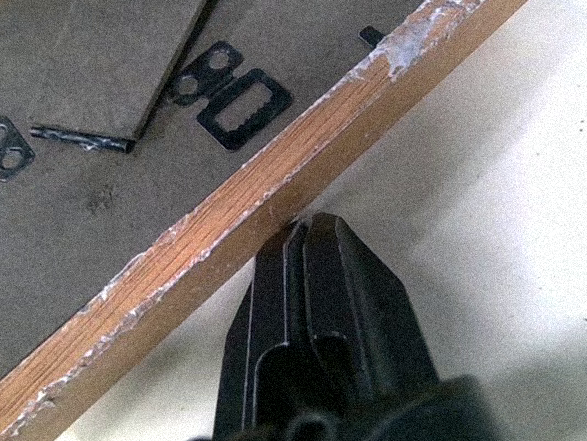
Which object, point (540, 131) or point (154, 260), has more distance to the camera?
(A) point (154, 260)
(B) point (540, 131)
B
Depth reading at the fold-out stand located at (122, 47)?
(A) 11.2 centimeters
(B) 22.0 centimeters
A
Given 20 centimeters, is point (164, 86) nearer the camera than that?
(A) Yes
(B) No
A
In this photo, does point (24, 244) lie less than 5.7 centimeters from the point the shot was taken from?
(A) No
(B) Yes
A
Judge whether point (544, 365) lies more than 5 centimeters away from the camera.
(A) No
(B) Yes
B
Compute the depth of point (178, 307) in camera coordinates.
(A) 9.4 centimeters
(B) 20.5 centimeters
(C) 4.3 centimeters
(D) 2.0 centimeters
A
